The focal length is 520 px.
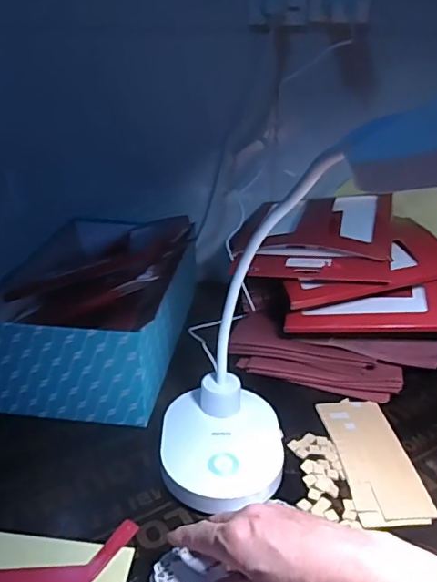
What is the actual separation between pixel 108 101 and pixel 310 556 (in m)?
0.747

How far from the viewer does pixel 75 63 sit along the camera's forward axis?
0.806 m

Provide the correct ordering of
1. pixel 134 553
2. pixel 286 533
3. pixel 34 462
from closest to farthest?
pixel 286 533
pixel 134 553
pixel 34 462

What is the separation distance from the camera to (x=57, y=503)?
1.543 feet

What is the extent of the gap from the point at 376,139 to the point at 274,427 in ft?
1.124

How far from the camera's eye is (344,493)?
0.484m

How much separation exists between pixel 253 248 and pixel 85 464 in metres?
0.272

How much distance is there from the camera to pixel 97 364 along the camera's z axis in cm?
53.1

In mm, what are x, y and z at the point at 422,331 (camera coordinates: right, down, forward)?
(238, 48, 604)

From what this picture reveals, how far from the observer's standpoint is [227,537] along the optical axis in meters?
0.342

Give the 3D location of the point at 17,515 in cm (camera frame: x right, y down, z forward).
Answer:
(-17.9, 20.0, 45.7)

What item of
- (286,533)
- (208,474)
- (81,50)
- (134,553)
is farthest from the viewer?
(81,50)

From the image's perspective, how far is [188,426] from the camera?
525 mm

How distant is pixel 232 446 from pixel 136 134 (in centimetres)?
57.4

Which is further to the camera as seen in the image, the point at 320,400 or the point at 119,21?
the point at 119,21

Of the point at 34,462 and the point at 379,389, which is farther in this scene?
the point at 379,389

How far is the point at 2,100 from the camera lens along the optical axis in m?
0.763

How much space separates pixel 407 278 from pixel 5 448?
48.8 cm

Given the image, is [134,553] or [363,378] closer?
[134,553]

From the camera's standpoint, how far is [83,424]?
22.19 inches

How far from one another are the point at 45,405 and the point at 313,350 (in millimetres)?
330

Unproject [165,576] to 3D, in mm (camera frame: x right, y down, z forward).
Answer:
(-40, 216, 387)

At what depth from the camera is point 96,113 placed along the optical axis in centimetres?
83.7
